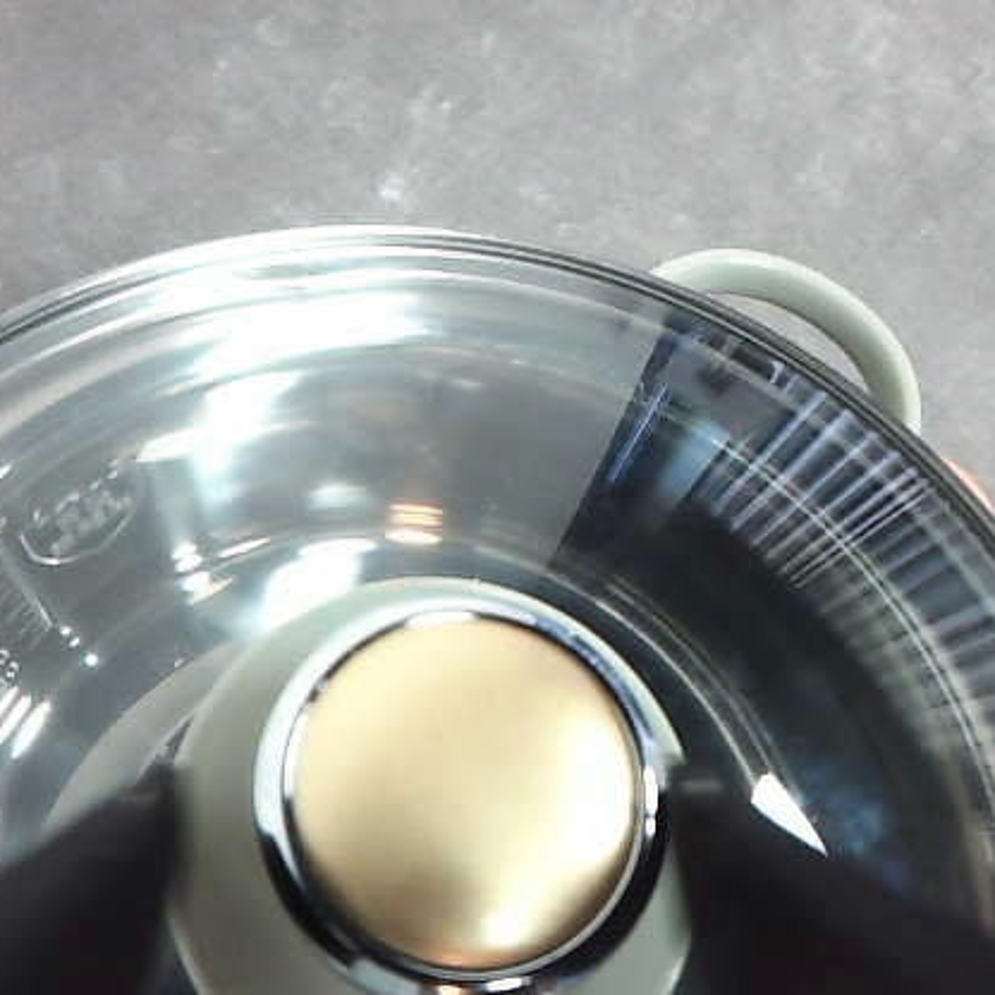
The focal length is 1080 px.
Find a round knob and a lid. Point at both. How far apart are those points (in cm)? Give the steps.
Round knob: pixel (465, 790), depth ≈ 12.3 cm
Lid: pixel (3, 608), depth ≈ 21.0 cm
Offset across the image ≈ 8.8 cm
Depth offset = 21.0 - 12.3 = 8.7 cm
Straight-line distance = √(offset across the image² + depth offset²) = √(8.8² + 8.7²) = 12.4 cm
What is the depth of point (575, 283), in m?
0.220
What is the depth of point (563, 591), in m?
0.262
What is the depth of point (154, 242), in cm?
37.8
